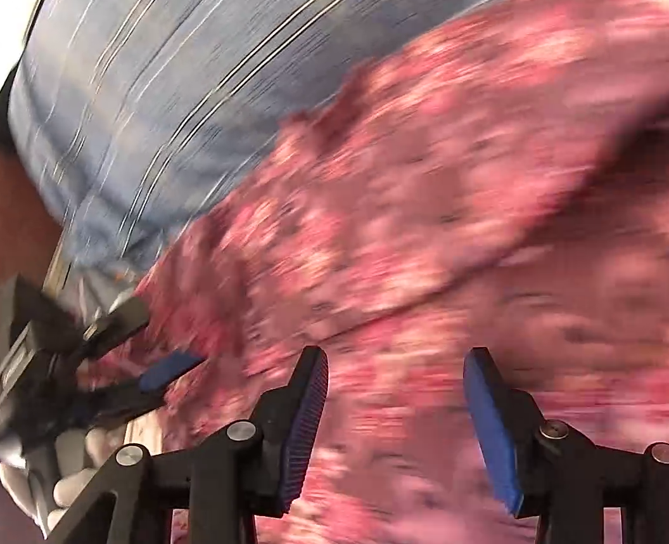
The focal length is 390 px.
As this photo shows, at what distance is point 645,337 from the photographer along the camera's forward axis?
0.082 metres

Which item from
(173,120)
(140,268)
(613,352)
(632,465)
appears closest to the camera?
(632,465)

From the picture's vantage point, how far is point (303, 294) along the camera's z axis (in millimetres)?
211

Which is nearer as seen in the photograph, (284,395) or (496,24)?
(284,395)

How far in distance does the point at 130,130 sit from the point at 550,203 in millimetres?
473

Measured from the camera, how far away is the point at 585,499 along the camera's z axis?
50 millimetres

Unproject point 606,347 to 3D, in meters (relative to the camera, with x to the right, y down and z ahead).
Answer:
(0.075, 0.022, 0.088)

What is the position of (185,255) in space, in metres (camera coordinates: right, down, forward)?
(-0.149, -0.015, 0.370)

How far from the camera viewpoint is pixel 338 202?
22.9 cm

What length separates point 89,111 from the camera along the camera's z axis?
41.9 centimetres

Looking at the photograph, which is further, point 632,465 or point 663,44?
point 663,44

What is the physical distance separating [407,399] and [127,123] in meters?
0.464

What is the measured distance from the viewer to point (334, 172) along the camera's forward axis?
0.252 meters

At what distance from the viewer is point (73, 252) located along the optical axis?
54.4cm

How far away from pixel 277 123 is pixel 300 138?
7.9 cm

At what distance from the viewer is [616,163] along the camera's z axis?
0.108 metres

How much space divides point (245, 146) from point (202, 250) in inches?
5.03

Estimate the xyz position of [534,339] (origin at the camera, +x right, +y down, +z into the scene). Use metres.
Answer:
(0.060, 0.021, 0.107)

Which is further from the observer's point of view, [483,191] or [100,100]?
[100,100]

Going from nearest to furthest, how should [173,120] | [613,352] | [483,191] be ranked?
[613,352] → [483,191] → [173,120]

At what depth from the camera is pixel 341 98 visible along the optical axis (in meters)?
0.288

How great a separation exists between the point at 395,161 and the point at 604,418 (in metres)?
0.162

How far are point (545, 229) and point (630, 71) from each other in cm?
7.7
